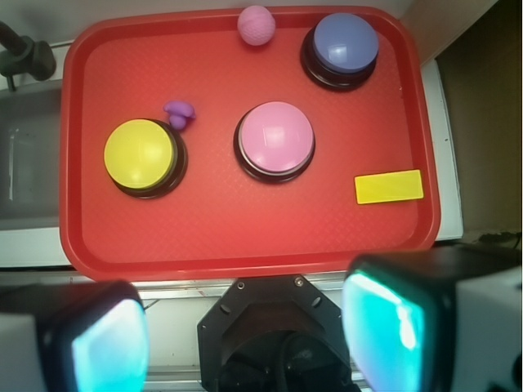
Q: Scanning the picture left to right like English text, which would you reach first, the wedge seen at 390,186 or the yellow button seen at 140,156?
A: The yellow button
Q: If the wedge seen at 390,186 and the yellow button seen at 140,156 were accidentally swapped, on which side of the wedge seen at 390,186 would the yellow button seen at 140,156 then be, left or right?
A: Right
